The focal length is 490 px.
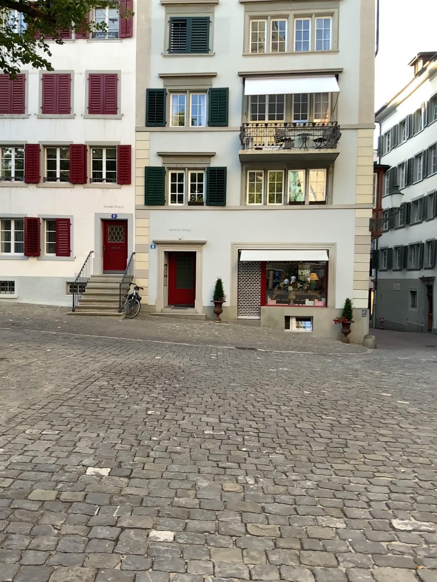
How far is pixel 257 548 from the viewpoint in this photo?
2.37 metres

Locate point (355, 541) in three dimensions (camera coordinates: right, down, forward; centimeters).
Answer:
(72, 134, 253)

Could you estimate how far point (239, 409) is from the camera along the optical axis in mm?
4957

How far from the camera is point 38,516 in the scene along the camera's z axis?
259 cm

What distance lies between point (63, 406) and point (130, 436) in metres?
0.94

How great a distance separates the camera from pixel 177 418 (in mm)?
4500

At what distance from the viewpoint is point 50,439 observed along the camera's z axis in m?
3.72

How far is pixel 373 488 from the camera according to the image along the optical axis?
10.5ft

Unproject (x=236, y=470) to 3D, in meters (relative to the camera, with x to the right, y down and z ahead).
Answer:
(0.13, 1.29, 3.36)

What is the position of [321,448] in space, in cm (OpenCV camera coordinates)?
(85, 134, 398)

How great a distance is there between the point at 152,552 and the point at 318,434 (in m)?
2.39

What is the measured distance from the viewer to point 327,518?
108 inches

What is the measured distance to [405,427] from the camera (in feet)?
15.5

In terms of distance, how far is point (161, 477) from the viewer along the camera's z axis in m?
3.17
